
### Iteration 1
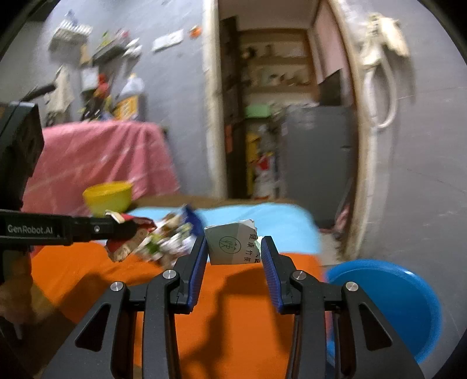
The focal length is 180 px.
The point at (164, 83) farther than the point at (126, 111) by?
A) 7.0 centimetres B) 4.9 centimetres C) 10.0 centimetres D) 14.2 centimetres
D) 14.2 centimetres

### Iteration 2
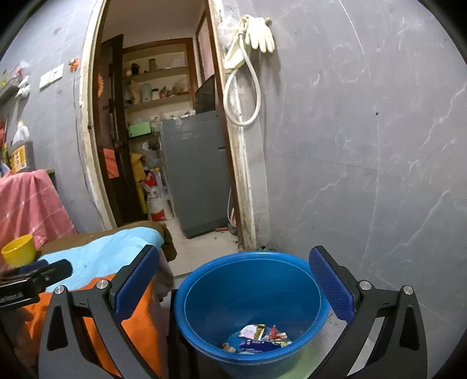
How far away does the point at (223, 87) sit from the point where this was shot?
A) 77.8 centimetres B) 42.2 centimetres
A) 77.8 centimetres
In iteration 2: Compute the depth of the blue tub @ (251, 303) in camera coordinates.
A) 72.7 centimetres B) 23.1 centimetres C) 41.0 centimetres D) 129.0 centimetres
C) 41.0 centimetres
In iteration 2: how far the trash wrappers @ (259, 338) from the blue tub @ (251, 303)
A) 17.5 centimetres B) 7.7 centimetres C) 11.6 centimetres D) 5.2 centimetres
C) 11.6 centimetres
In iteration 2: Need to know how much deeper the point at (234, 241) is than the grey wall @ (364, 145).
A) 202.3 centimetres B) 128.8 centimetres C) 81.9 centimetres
C) 81.9 centimetres
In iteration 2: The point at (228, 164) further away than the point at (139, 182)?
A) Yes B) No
B) No
